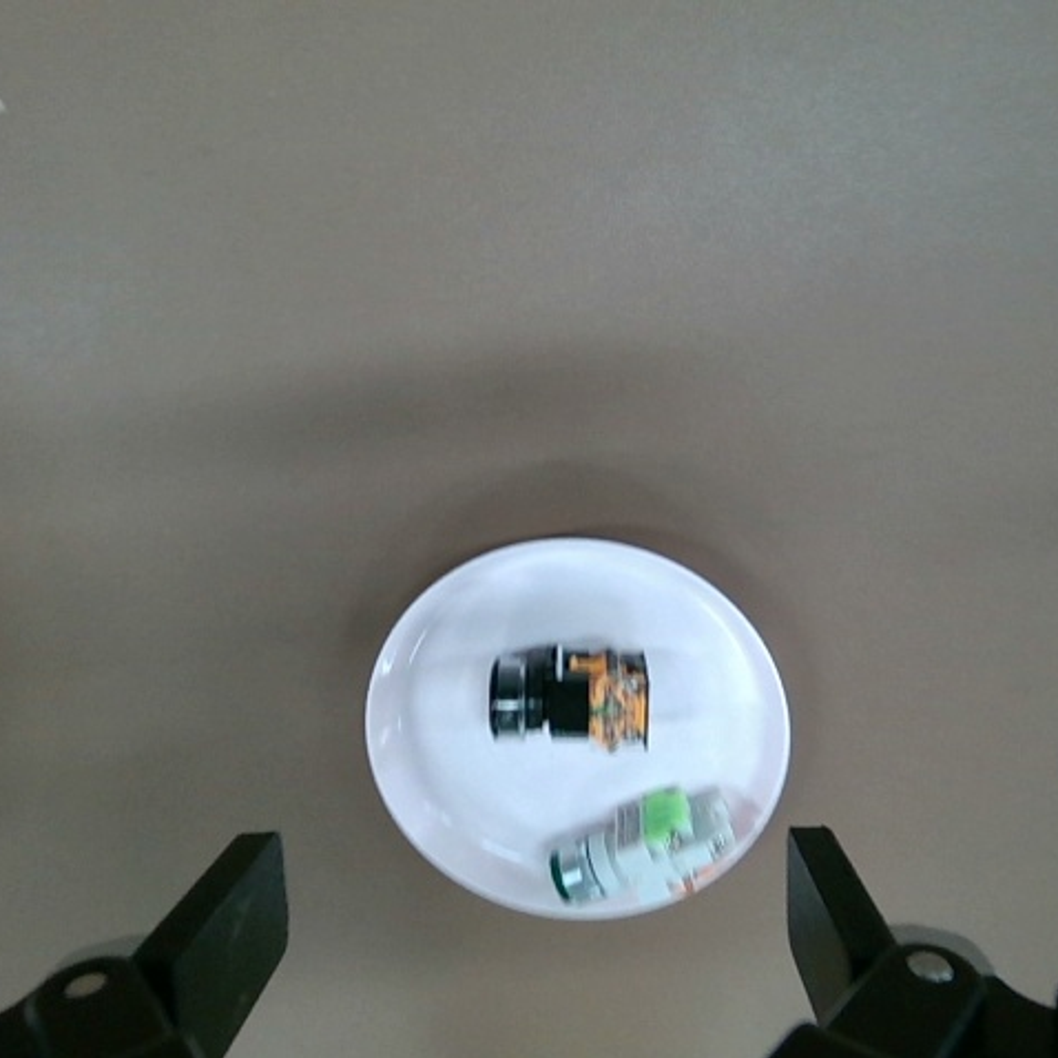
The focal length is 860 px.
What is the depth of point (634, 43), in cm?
30.9
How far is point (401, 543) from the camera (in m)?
0.369
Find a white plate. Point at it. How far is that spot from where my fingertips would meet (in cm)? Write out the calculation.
Where the fingertips would meet: at (534, 846), depth ~ 16.4 cm
White plate: at (481, 802), depth ~ 39.7 cm
Forward = object depth - fingertip depth = 39.7 - 16.4 = 23.3 cm
Right of the fingertips ~ -4.0 cm
Down from the fingertips ~ 6.5 cm
Distance = sqrt(forward**2 + right**2 + down**2) = sqrt(23.3**2 + (-4.0)**2 + 6.5**2) = 24.5 cm
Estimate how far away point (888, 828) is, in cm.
39.6
